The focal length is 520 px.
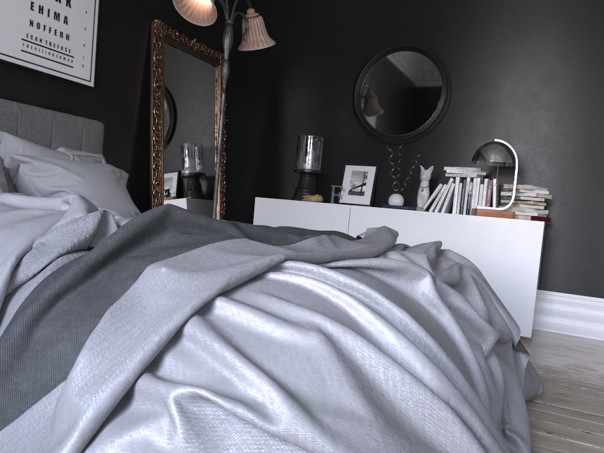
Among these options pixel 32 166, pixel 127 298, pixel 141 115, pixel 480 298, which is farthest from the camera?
pixel 141 115

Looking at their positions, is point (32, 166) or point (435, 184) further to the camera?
point (435, 184)

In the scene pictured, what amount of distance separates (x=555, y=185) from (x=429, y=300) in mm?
3161

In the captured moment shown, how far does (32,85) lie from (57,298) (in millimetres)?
2582

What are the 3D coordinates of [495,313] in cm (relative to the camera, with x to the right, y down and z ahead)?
(80, 32, 217)

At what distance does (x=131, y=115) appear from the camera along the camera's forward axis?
4019 millimetres

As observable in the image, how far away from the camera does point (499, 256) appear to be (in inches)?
151

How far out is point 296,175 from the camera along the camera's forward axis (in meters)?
5.29

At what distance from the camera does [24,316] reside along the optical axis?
1.14 m

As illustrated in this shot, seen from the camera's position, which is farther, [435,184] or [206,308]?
[435,184]

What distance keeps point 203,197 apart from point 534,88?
2.96 metres

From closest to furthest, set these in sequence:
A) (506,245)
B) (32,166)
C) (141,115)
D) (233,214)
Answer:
(32,166) → (506,245) → (141,115) → (233,214)

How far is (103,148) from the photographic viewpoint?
381 cm

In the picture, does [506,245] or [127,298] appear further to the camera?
[506,245]

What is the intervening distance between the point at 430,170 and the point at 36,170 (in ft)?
9.81

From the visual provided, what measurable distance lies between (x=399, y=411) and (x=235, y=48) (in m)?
4.74

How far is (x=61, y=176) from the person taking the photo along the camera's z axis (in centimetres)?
274

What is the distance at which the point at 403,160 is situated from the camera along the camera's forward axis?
4.81 metres

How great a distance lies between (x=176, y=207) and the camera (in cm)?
148

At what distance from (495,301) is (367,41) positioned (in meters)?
3.44

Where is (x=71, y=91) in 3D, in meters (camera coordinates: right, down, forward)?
(-1.55, -0.98, 3.51)

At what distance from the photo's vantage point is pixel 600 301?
13.5 ft

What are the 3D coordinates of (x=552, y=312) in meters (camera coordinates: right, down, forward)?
(2.05, 0.61, 4.27)
